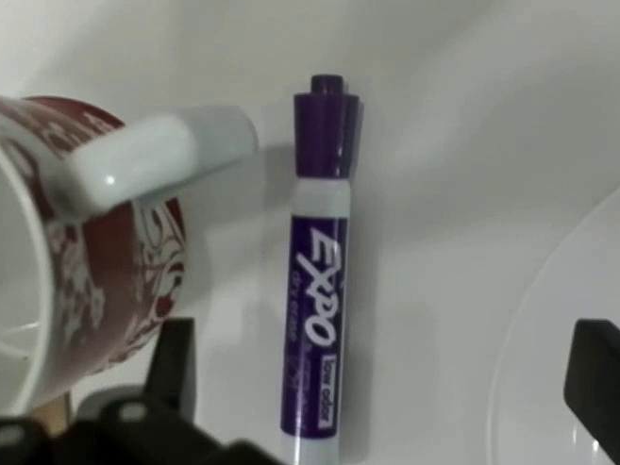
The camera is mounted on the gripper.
Distance of the point at (50,20) from the lens? -> The depth is 0.214 m.
Distance of the point at (343,1) from the lens? -> The depth is 0.206 m.
Distance of the point at (284,87) from the lens? -> The depth is 0.210 m.
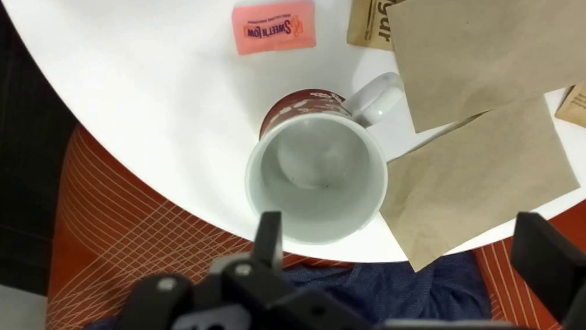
Distance of the point at (424,284) from the lens? -> The depth is 0.705 m.
Distance of the point at (182,76) from the lens? -> The depth is 0.350 m.
Distance of the point at (575,303) from the lens? -> The depth is 0.090 m.
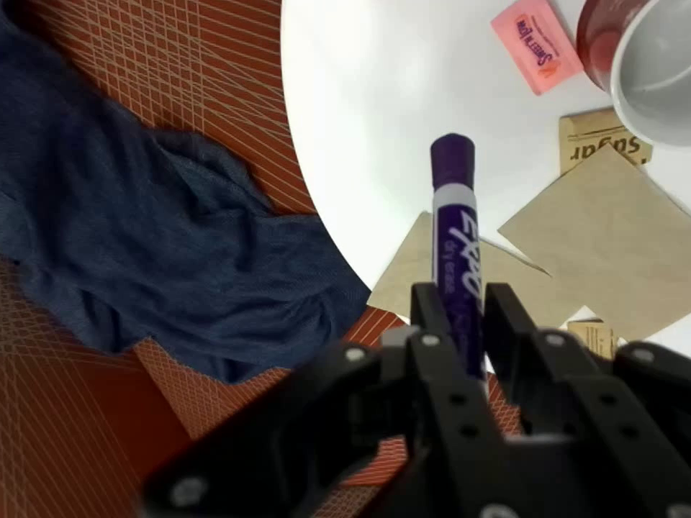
Distance of the point at (304,110) from the lens? -> The depth is 0.402 m.
Distance of the point at (453,240) from the lens? -> The depth is 0.179 m.
Distance of the point at (610,42) from the lens? -> The depth is 0.277 m.
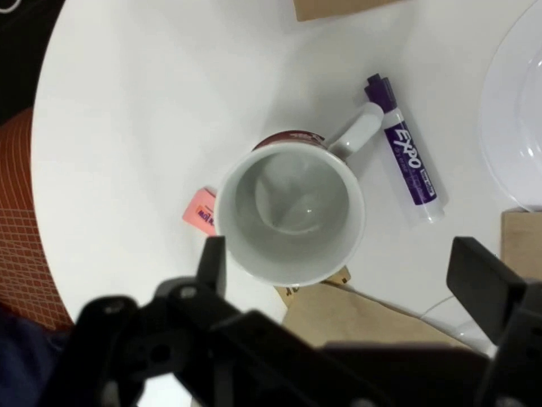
Distance of the point at (241,114) from the lens? -> The depth is 0.333 m.
Distance of the point at (144,29) from the lens? -> The depth is 0.321 m.
Distance of the point at (325,204) from the lens? -> The depth is 0.341 m.
